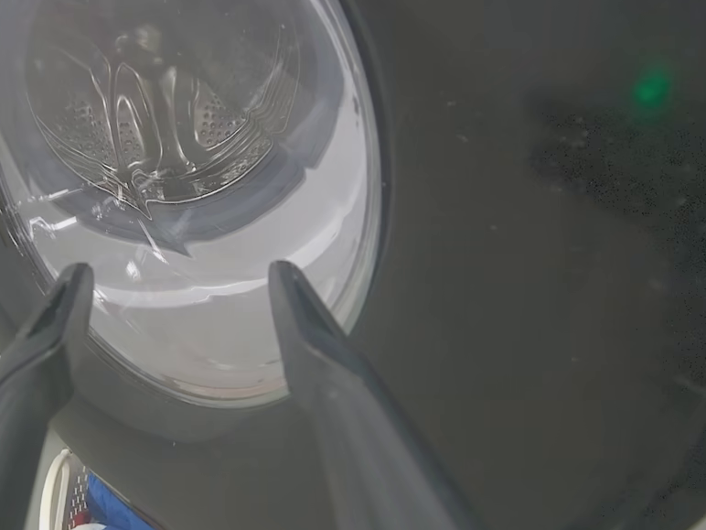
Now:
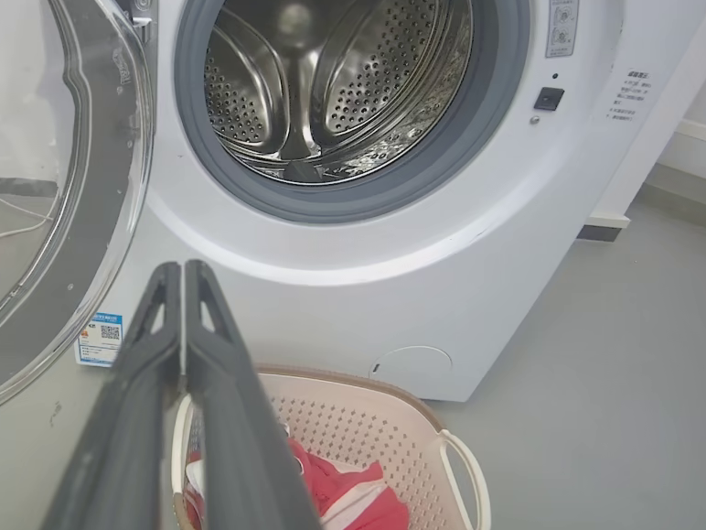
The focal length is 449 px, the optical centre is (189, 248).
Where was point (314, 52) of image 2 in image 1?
[171, 70]
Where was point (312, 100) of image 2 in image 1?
[178, 117]
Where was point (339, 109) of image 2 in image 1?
[206, 124]
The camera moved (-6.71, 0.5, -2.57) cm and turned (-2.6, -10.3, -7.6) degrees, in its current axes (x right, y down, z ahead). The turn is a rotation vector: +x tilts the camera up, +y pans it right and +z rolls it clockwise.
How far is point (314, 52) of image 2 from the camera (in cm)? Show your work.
In image 1: (171, 70)
Lens distortion: small
Corrected for the turn = (171, 70) rotated by (2.6, 10.3, 7.6) degrees = (278, 48)
Shift in x = 278 - 314 = -36 px
Pixels from centre = 278 - 189 = 89 px
Depth = (focal length * move right - pixels from centre * move ahead) / shift = (449 * (-6.71) - 89 * (-2.57)) / (-36) = (-3012.79 - (-228.73)) / (-36) = -2784.06 / (-36) = 77.3 cm
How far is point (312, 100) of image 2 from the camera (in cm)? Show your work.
In image 1: (178, 117)
Lens distortion: small
Corrected for the turn = (178, 117) rotated by (2.6, 10.3, 7.6) degrees = (279, 97)
Shift in x = 279 - 312 = -33 px
Pixels from centre = 279 - 189 = 90 px
Depth = (focal length * move right - pixels from centre * move ahead) / shift = (449 * (-6.71) - 90 * (-2.57)) / (-33) = (-3012.79 - (-231.3)) / (-33) = -2781.49 / (-33) = 84.3 cm
